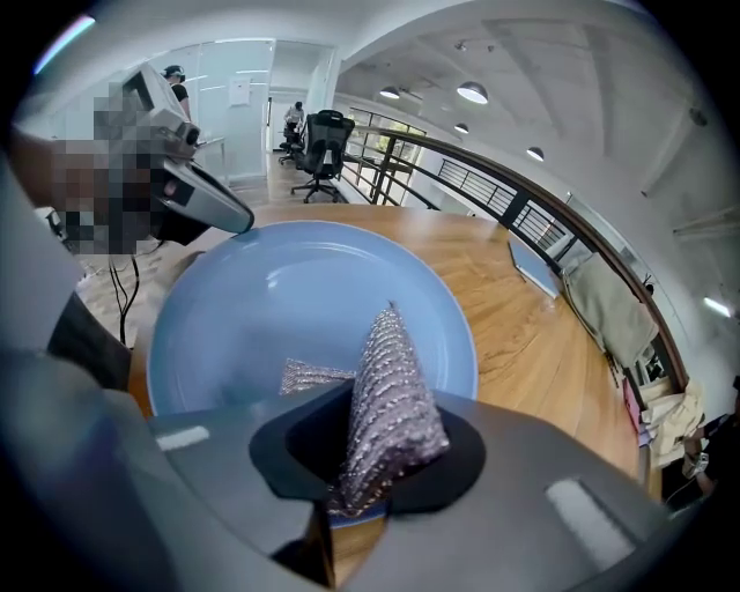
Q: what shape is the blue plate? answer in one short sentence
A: the blue plate is round.
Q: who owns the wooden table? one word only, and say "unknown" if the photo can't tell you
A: unknown
Q: I'd like to know the distance between the point at column 476, row 162 and the light-blue plate at column 289, row 295. In centimeters, please. Format: JSON
A: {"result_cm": 110.5}
Q: Would the light-blue plate at column 289, row 295 be more than 10 centimeters from the camera in this shot? Format: JSON
A: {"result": true}
Q: what depth is the point at column 217, row 259 at
In centimeters, please. Format: JSON
A: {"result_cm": 13.4}
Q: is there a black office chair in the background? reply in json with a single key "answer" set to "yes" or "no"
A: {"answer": "yes"}
Q: More than 41 centimeters between the camera and the point at column 368, row 267? Format: JSON
A: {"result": false}
